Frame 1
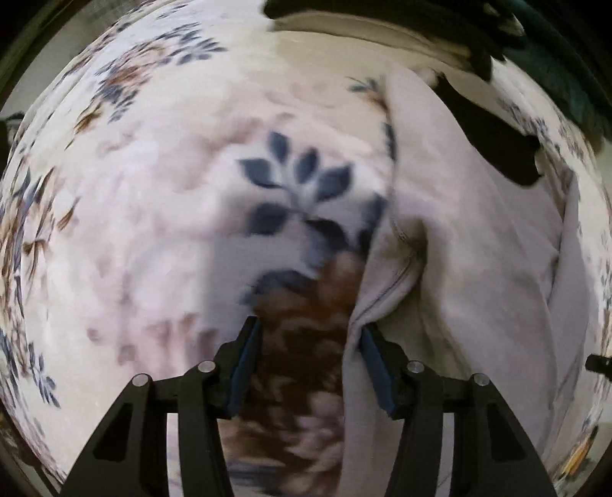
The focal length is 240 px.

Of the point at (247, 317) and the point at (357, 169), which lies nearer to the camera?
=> point at (247, 317)
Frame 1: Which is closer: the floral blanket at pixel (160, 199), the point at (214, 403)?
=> point at (214, 403)
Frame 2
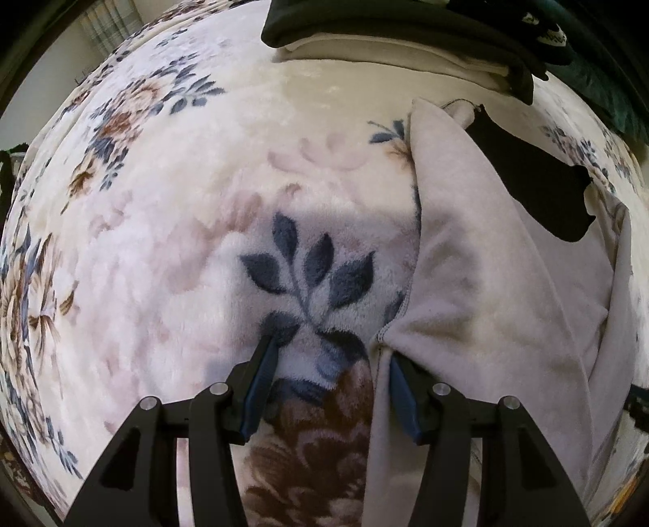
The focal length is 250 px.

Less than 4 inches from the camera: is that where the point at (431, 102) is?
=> no
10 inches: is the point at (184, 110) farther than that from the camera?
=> no
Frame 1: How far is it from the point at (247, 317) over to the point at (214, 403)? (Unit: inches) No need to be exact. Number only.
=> 2
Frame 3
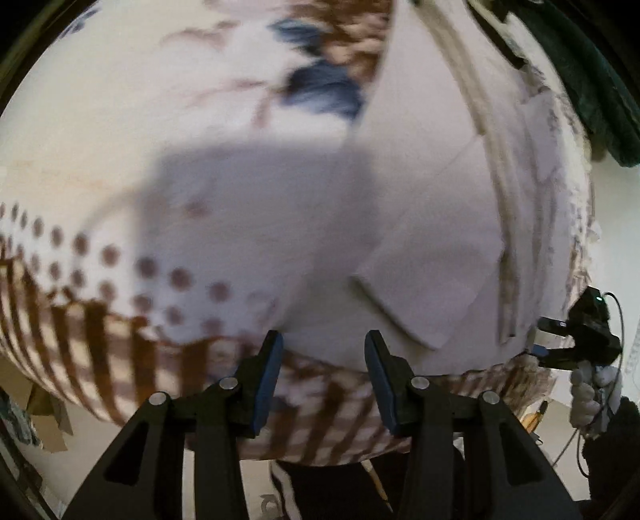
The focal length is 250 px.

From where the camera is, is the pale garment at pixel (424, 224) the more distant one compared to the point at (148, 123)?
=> yes
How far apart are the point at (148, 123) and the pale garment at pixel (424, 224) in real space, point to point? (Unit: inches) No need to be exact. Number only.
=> 8
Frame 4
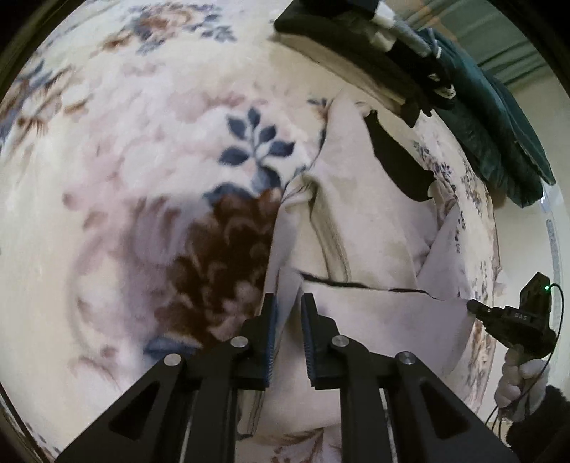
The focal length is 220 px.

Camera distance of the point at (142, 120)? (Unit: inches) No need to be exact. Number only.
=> 5
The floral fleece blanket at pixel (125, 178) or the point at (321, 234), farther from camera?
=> point at (321, 234)
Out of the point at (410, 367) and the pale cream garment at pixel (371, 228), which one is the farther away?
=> pale cream garment at pixel (371, 228)
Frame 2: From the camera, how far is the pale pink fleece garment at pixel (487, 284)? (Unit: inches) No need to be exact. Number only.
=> 4
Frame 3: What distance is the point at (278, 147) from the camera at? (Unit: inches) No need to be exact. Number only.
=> 5
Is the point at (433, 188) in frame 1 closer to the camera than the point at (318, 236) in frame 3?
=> yes
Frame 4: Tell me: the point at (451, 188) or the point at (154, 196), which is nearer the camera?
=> point at (154, 196)
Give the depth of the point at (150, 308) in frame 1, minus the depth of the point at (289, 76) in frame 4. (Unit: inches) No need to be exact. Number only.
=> -4
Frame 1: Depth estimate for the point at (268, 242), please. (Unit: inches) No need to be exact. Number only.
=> 5
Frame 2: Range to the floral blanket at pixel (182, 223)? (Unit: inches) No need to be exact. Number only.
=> 5
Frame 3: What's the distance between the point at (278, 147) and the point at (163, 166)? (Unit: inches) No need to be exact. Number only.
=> 3
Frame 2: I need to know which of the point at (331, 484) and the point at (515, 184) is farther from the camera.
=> point at (515, 184)
